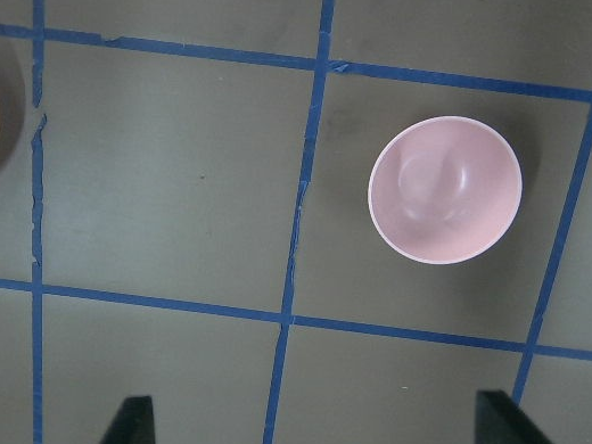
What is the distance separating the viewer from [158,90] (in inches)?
17.75

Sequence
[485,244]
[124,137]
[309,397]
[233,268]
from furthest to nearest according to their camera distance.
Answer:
[309,397]
[233,268]
[124,137]
[485,244]

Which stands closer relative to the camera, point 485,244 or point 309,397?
point 485,244

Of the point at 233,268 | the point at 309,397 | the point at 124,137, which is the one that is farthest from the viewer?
the point at 309,397

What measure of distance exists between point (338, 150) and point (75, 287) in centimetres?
28.2

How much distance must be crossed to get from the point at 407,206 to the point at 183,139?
206 mm

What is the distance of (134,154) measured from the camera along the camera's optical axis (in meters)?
0.466

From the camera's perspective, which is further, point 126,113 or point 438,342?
point 438,342

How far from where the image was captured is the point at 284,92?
0.452 metres

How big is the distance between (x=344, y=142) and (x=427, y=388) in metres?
0.259

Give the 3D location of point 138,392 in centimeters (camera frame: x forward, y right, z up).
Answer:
(53.5, -16.1, -17.4)

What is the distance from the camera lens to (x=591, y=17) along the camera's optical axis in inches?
17.16

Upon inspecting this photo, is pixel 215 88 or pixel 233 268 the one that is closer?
pixel 215 88

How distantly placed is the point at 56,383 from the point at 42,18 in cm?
35.2

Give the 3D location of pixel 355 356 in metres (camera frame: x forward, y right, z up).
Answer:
(0.522, 0.058, -0.132)

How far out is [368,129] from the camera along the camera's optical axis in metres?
0.461

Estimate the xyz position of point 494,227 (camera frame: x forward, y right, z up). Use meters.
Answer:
(0.436, 0.161, -0.004)

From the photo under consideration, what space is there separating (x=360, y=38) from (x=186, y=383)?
36.7 centimetres

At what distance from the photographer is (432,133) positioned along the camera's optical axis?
1.476 ft

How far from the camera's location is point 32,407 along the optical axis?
540 millimetres

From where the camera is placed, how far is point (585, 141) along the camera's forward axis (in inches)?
18.30

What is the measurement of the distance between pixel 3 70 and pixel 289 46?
0.814 ft

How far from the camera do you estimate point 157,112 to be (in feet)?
1.496
